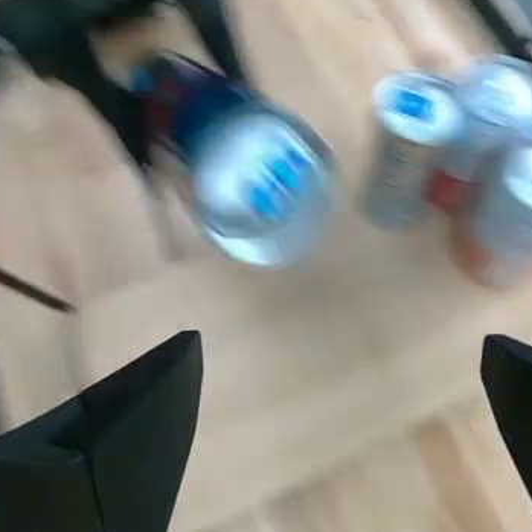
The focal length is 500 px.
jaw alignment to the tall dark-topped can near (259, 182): Left: 2.7 centimeters, then up: 2.4 centimeters.
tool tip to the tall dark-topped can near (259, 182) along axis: 7.0 centimeters.
